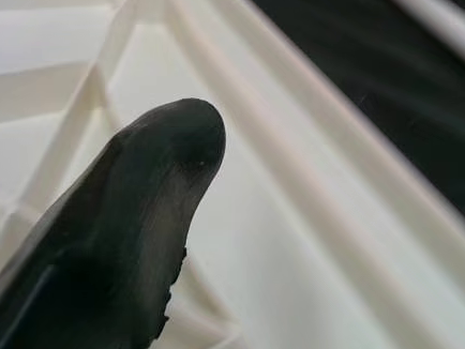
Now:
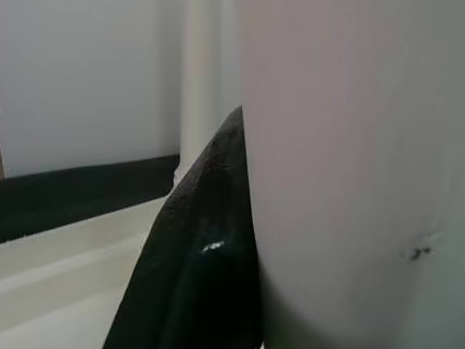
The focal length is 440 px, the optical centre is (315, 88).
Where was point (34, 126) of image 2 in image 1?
out of view
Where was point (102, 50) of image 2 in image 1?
out of view
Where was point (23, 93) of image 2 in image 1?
out of view
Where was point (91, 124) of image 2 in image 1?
out of view
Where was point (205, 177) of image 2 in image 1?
on the gripper
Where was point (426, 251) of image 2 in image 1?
out of view
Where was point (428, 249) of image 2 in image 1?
out of view
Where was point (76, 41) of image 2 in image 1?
out of view
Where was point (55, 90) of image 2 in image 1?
out of view
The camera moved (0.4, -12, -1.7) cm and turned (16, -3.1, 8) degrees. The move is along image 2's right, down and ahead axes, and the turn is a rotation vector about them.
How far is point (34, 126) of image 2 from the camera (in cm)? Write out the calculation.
Same point in image 1: out of view, so can't triangulate
Depth by eye ≈ 37.7 cm
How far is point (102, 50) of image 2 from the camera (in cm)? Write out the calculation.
Same point in image 1: out of view, so can't triangulate
Depth by eye ≈ 38.7 cm
